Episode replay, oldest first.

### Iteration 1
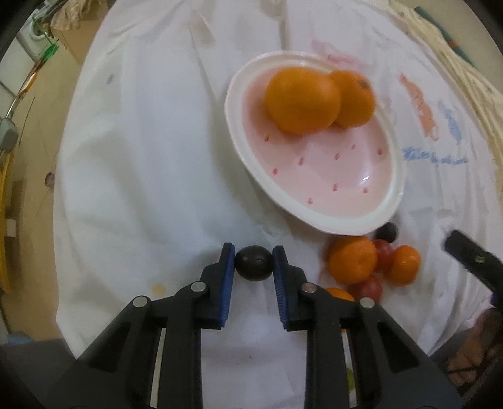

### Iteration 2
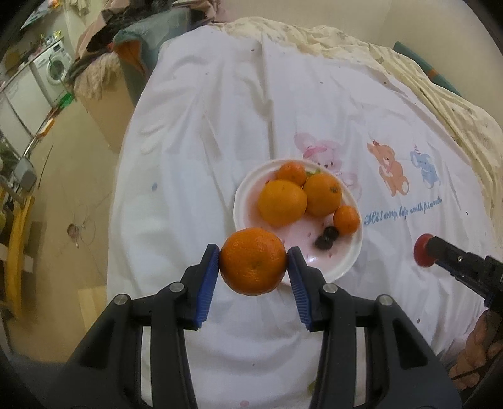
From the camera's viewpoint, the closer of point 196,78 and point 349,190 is point 349,190.
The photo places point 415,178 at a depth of 33.2 centimetres.
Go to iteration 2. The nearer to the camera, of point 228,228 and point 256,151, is point 228,228.
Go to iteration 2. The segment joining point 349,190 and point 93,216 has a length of 103.6 centimetres.
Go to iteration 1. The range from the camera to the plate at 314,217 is 13.3 centimetres.
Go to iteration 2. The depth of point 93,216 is 71.1 centimetres.
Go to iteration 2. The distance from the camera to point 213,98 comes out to 35.5 centimetres.
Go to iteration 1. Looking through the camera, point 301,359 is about 12.2 centimetres away.
